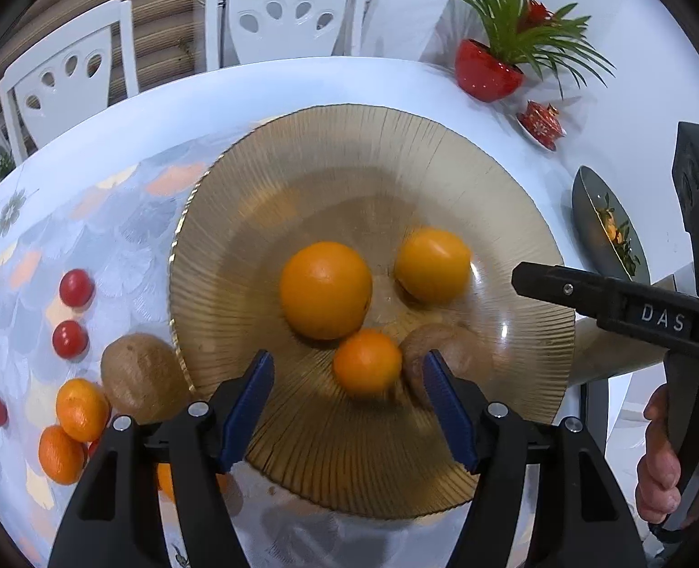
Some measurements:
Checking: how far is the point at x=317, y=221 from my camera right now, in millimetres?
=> 215mm.
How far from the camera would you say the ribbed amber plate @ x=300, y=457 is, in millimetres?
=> 116mm.
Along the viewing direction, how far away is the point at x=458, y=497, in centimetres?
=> 10.5cm.
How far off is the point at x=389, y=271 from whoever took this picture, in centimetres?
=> 21.9cm.
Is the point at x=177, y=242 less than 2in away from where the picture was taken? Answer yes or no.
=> No.
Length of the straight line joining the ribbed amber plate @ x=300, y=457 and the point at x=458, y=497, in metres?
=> 0.084m.
